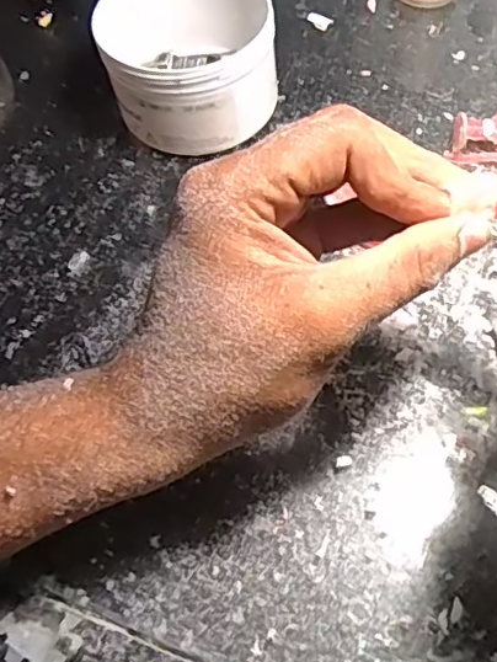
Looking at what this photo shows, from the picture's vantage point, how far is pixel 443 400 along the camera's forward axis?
294 mm

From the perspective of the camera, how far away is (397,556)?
0.27 m

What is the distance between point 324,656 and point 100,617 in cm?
8.5

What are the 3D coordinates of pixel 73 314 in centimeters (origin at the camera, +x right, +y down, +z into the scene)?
(-8.2, -0.9, 33.5)

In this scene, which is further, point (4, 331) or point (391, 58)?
point (391, 58)

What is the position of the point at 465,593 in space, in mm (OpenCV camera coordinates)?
(82, 97, 257)

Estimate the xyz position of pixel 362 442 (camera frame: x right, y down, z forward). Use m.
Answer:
(0.049, 0.046, 0.289)

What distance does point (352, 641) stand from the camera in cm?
25.4

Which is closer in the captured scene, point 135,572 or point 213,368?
point 213,368

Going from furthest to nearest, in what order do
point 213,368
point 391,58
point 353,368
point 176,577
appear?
point 391,58 > point 353,368 > point 176,577 > point 213,368

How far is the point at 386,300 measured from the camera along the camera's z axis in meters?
0.20

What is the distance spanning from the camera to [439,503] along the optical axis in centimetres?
27.5

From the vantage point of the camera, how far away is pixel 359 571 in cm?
26.4

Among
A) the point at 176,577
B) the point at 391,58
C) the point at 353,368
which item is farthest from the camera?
the point at 391,58

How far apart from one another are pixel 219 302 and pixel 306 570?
0.397 feet

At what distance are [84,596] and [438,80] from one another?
0.33 metres

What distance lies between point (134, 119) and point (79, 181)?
0.148 feet

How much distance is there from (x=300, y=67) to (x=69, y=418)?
273 millimetres

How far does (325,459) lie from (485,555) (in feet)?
0.24

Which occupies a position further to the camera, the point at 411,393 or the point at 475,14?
the point at 475,14

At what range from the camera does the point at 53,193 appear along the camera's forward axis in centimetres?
37.5

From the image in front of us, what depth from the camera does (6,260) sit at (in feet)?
1.16

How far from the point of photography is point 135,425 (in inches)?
8.80
